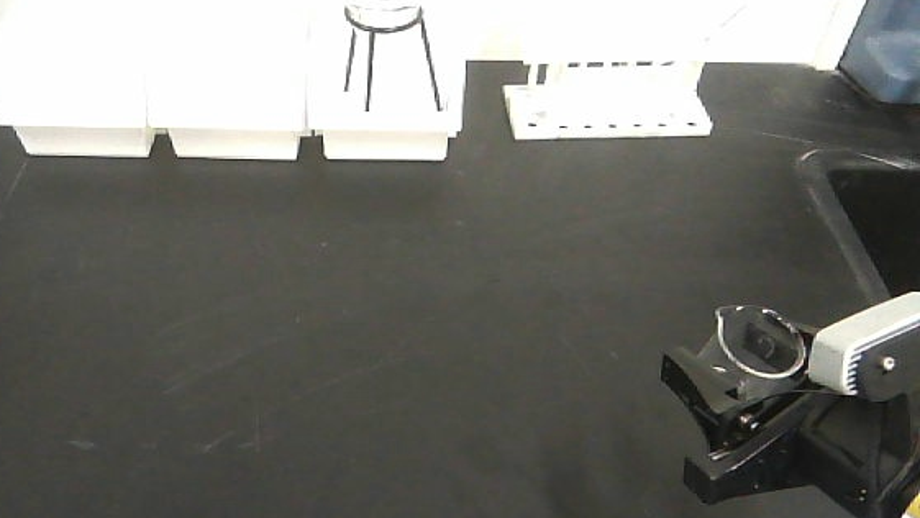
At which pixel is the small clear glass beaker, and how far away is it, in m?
(761, 348), 0.480 m
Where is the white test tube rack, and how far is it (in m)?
(560, 99), 0.892 m
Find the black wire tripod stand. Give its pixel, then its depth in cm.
(425, 36), 96.9 cm
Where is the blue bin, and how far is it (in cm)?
(883, 53), 92.7 cm
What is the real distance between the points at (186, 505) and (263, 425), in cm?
8.8
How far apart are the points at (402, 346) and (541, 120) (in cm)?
36.0
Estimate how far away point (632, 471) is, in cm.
61.3
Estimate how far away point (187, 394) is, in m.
0.657
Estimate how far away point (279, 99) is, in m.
0.942
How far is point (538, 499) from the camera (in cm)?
59.6
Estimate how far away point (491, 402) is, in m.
0.657
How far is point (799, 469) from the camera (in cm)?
40.9
